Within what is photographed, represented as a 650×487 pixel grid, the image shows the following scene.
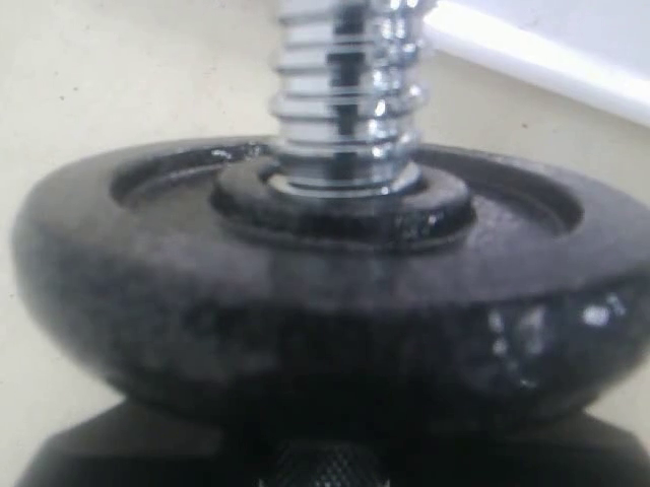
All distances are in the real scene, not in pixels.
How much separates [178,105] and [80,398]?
4.52 inches

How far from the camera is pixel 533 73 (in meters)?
0.18

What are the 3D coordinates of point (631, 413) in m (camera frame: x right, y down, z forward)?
(0.103, 0.064, 0.169)

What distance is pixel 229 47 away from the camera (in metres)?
0.19

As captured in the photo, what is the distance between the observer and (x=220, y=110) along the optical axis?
189 millimetres

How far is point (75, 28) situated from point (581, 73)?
0.627 feet

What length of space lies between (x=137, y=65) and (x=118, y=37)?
0.046ft

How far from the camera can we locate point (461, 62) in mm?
184

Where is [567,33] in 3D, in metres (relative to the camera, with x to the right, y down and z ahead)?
(0.086, -0.066, 0.179)

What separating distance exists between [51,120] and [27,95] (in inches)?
0.57

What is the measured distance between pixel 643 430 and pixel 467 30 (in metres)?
0.15

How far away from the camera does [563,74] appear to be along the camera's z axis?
178mm

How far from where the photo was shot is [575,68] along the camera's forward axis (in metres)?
0.18

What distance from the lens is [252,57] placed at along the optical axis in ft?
0.62

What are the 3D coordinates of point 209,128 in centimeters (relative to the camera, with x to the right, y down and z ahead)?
(-4.3, -3.5, 18.9)

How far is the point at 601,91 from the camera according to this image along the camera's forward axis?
17.9cm

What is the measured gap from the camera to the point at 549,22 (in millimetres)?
178
